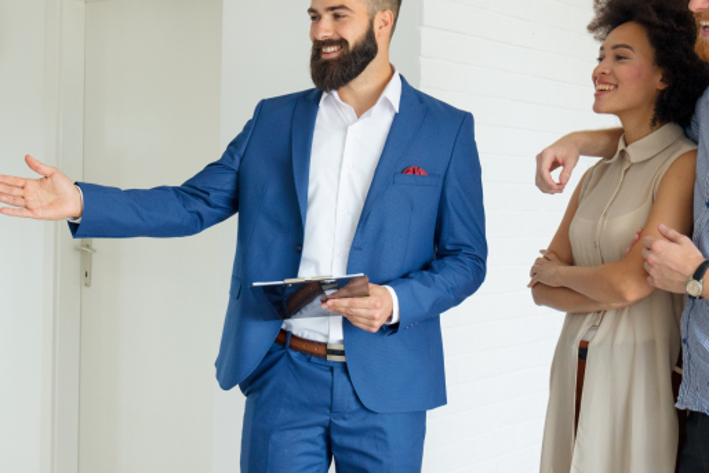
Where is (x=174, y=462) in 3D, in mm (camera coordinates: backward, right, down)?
(-4087, -649, 814)

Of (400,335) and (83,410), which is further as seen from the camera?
(83,410)

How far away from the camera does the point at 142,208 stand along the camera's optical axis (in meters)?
2.42

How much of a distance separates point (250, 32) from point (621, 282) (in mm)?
1842

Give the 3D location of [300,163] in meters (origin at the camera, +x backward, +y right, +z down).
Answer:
(-2.44, -0.12, -0.16)

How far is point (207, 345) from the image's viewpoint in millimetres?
3982

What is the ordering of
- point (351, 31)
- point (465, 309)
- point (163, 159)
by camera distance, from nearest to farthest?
point (351, 31) → point (465, 309) → point (163, 159)

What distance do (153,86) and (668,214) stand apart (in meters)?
2.47

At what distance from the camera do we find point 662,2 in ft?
7.04

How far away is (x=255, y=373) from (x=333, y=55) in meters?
0.69

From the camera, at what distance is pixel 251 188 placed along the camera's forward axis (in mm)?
2515

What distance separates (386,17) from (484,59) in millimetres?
1060

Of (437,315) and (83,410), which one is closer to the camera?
(437,315)

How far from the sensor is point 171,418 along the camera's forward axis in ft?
13.4

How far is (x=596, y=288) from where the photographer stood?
2.03 meters

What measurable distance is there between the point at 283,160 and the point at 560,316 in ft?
5.69

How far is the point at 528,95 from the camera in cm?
370

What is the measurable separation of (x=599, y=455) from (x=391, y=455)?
47cm

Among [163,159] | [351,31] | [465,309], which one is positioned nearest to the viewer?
[351,31]

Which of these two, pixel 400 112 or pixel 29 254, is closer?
pixel 400 112

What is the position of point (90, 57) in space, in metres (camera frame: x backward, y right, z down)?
(-4.27, -1.00, -0.68)

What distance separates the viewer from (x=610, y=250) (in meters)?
2.13

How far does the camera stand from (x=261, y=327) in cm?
239
